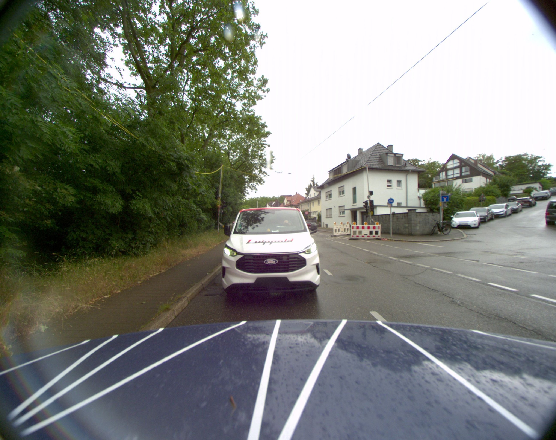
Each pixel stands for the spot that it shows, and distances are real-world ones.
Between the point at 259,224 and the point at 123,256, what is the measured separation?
5.07 meters

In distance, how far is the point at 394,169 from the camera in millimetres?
23932

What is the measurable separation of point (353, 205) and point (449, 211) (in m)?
9.82

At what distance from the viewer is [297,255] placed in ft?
11.6

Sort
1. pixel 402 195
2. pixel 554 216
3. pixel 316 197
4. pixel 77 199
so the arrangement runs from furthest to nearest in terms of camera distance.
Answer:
pixel 316 197
pixel 402 195
pixel 554 216
pixel 77 199

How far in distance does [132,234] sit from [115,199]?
6.61ft

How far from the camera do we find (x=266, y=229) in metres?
5.63

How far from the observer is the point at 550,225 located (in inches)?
630

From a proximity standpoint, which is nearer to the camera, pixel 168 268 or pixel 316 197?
pixel 168 268

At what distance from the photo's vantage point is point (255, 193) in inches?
1191

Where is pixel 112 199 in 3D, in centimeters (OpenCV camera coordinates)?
(-450, -62, 529)

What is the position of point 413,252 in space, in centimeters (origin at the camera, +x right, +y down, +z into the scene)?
(635, 144, 920)

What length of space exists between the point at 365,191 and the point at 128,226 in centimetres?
2345

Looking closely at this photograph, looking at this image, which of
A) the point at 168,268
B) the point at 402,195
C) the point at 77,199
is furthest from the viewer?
the point at 402,195

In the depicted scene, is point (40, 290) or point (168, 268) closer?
point (40, 290)

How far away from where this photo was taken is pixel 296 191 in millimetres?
77768

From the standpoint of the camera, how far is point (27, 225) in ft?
12.6

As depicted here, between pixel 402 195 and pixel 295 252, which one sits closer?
pixel 295 252

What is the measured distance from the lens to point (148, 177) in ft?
23.8

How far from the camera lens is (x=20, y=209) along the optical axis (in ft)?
11.1

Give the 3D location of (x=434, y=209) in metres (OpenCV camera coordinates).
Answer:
(17.22, -1.43, 21.58)

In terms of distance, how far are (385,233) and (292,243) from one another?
635 inches

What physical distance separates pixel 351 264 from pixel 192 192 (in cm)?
650
